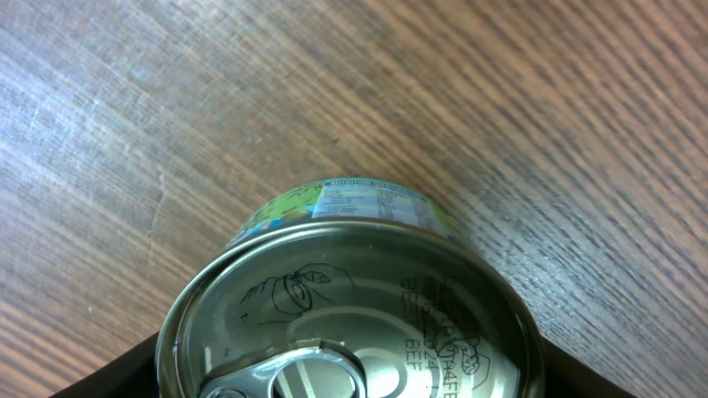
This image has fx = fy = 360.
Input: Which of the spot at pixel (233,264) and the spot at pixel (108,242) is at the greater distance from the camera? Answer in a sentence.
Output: Comparing the spot at pixel (108,242) and the spot at pixel (233,264), the more distant object is the spot at pixel (108,242).
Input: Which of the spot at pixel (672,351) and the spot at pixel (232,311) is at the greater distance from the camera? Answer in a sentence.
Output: Comparing the spot at pixel (232,311) and the spot at pixel (672,351), the more distant object is the spot at pixel (672,351).
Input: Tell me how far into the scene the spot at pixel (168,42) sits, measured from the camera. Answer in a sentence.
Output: The camera is separated from the spot at pixel (168,42) by 8.2 centimeters.
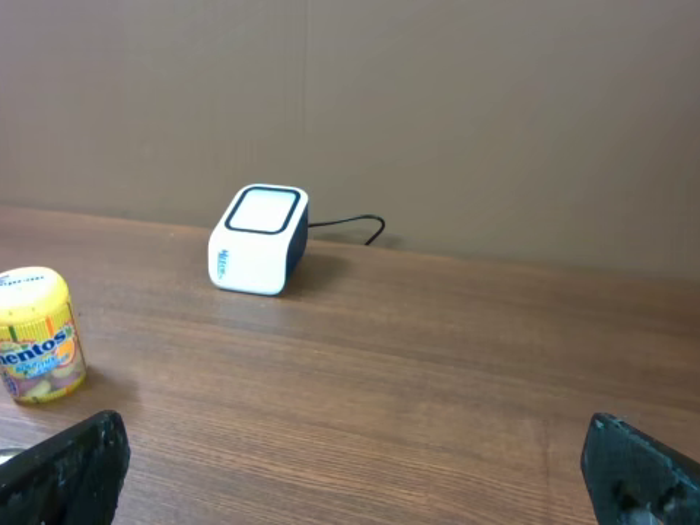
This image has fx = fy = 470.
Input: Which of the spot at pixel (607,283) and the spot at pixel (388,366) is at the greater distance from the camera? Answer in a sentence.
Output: Comparing the spot at pixel (388,366) and the spot at pixel (607,283), the more distant object is the spot at pixel (607,283).
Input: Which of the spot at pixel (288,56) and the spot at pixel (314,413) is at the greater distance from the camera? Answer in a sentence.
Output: Comparing the spot at pixel (314,413) and the spot at pixel (288,56), the more distant object is the spot at pixel (288,56).
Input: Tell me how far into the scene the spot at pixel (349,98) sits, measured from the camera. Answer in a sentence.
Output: The camera is separated from the spot at pixel (349,98) by 59.1 centimeters.
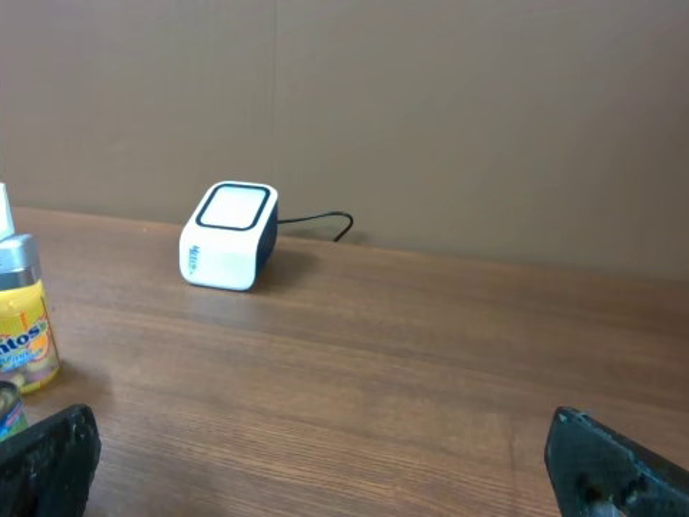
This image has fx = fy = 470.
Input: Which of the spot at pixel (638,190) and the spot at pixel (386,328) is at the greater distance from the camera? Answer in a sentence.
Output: Comparing the spot at pixel (386,328) and the spot at pixel (638,190), the more distant object is the spot at pixel (638,190).
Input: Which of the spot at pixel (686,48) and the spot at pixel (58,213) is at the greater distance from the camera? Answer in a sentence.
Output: Comparing the spot at pixel (58,213) and the spot at pixel (686,48), the more distant object is the spot at pixel (58,213).
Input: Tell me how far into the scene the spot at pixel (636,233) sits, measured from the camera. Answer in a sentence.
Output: The camera is separated from the spot at pixel (636,233) by 59.2 centimeters.
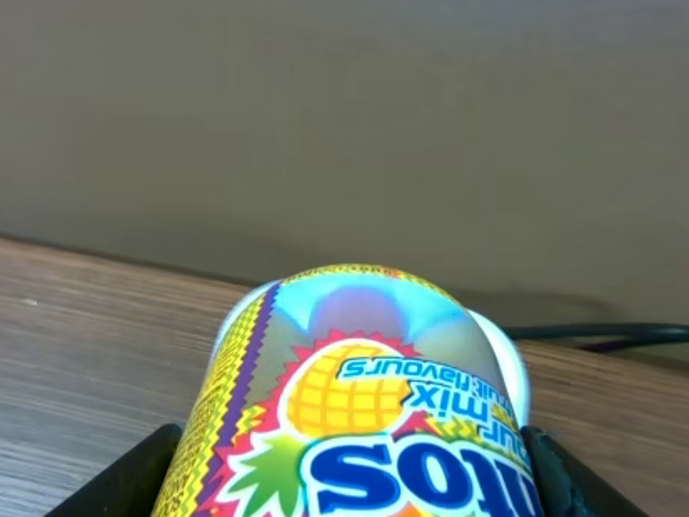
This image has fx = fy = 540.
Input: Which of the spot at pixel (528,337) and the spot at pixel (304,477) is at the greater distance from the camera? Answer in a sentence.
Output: Comparing the spot at pixel (304,477) and the spot at pixel (528,337), the more distant object is the spot at pixel (528,337).
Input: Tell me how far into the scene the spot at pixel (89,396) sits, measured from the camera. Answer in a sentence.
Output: The camera is separated from the spot at pixel (89,396) by 23.9 centimeters.
